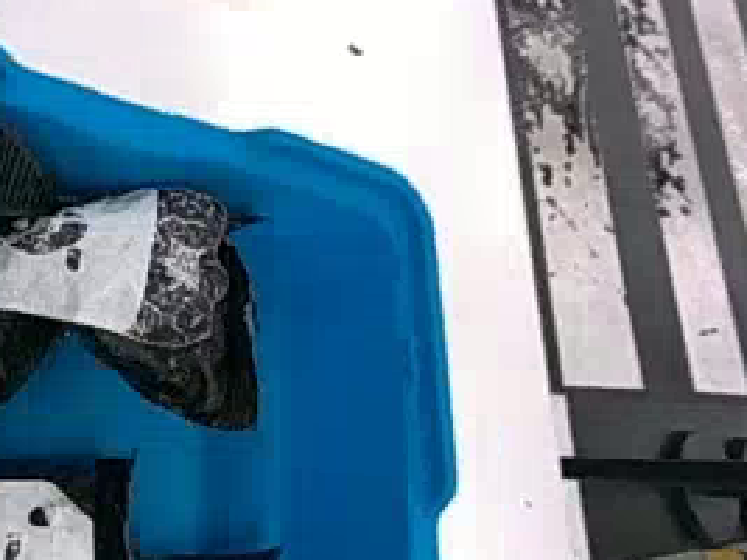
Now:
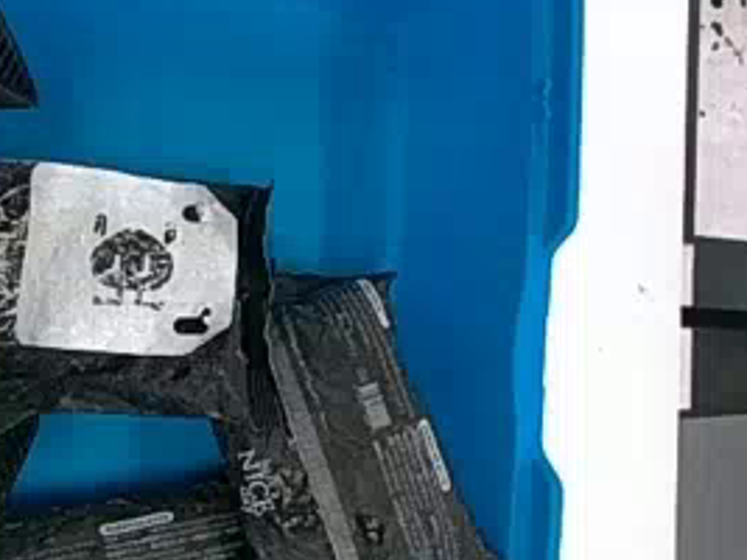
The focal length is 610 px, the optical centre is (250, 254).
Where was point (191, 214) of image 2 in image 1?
[39, 518]
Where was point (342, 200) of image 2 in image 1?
[220, 454]
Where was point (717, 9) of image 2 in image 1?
[548, 187]
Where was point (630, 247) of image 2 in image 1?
[511, 462]
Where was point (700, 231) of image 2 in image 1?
[569, 381]
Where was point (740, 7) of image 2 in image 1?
[565, 185]
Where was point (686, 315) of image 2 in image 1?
[572, 467]
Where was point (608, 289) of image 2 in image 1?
[496, 510]
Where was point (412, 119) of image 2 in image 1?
[288, 362]
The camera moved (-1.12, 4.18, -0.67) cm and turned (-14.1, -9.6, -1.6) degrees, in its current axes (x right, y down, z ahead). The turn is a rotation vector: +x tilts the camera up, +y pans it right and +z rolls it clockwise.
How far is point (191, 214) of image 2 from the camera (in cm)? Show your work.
Same point in image 1: (39, 518)
Lens distortion: small
With the camera's turn undone = (39, 518) rotated by (14.1, 9.6, 1.6) degrees = (154, 343)
Shift in y = 343 - 214 = 129 px
Pixels from centre = 343 - 254 = 89 px
Depth = (focal length * move down - pixels from centre * move ahead) / shift = (610 * 4.18 - 89 * (-0.67)) / 129 = (2549.8 - (-59.63)) / 129 = 2609.43 / 129 = 20.2 cm
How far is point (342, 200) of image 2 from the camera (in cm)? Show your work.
Same point in image 1: (220, 454)
Lens distortion: small
With the camera's turn undone = (220, 454) rotated by (14.1, 9.6, 1.6) degrees = (319, 298)
Shift in y = 298 - 200 = 98 px
Pixels from centre = 298 - 254 = 44 px
Depth = (focal length * move down - pixels from centre * move ahead) / shift = (610 * 4.18 - 44 * (-0.67)) / 98 = (2549.8 - (-29.48)) / 98 = 2579.28 / 98 = 26.3 cm
